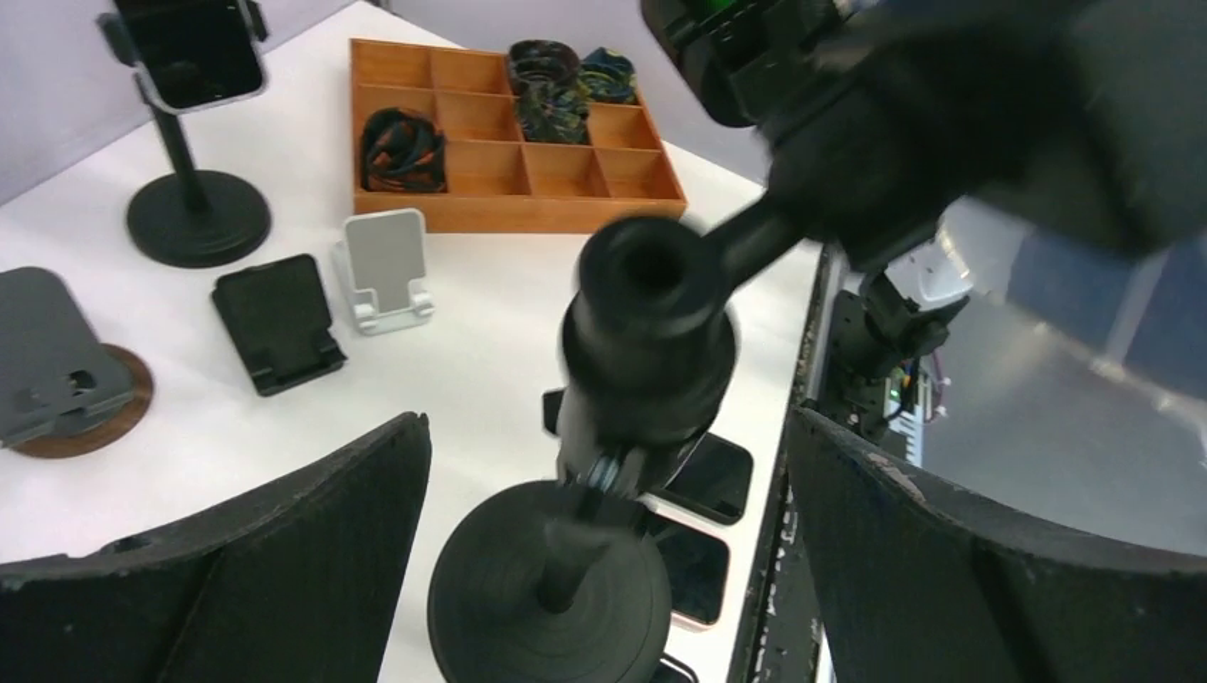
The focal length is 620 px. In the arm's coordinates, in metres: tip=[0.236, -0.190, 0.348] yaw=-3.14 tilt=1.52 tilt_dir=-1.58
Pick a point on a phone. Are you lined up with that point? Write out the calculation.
Phone: at (194, 41)
Going straight down, the gripper lands at: (498, 663)
Gap right in the image: about -0.248 m
Gap up in the image: about 0.323 m
Image right, in the arm's axes = (cos(yaw), sin(yaw)) = (cos(-3.14), sin(-3.14)) = (-1.000, -0.002)
Image up, in the arm's axes = (-sin(yaw), cos(yaw)) = (0.002, -1.000)
Move = gap right * image right + gap up * image up = -0.248 * (-1.000, -0.002) + 0.323 * (0.002, -1.000) = (0.249, -0.323) m
Target = tip + move = (0.236, -0.190) + (0.249, -0.323) = (0.485, -0.513) m
Distance to move = sqrt(0.249^2 + (-0.323)^2) = 0.408 m
Lined up (within 0.02 m)? 0.408 >= 0.02, so no
